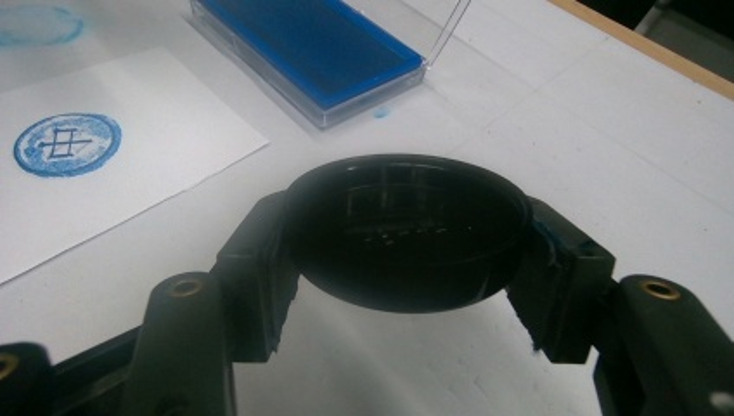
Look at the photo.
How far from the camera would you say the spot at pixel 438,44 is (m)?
~0.282 metres
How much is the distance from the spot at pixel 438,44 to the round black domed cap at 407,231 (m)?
~0.237 metres
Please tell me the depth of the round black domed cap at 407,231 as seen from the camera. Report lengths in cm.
~8.8 centimetres
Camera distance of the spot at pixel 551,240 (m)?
~0.076 metres
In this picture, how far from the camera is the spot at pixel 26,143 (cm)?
~17.1 centimetres
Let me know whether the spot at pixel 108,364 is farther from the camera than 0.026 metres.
yes
